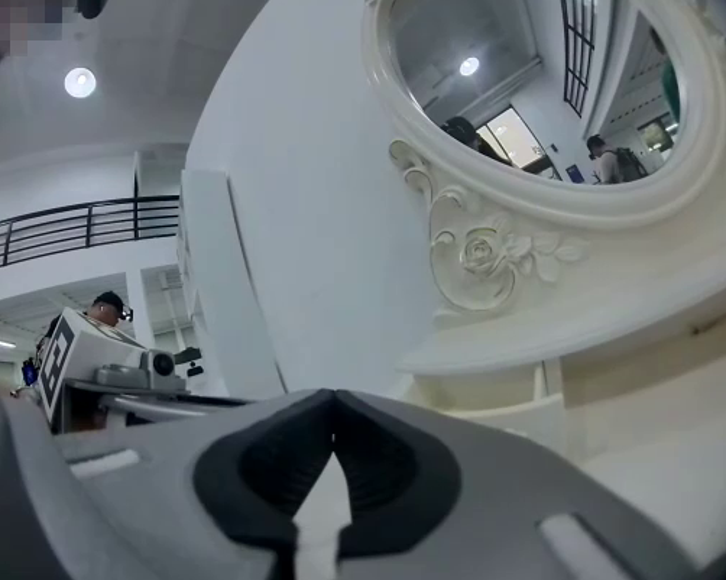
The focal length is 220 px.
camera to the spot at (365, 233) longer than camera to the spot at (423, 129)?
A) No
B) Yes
B)
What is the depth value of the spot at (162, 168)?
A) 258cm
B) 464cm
A)
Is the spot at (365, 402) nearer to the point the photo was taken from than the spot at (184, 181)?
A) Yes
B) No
A)
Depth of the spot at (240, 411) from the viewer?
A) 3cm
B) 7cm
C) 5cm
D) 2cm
B)
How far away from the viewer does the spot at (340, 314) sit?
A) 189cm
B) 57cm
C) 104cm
B)
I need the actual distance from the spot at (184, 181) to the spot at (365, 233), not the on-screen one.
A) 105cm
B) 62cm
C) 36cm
A)
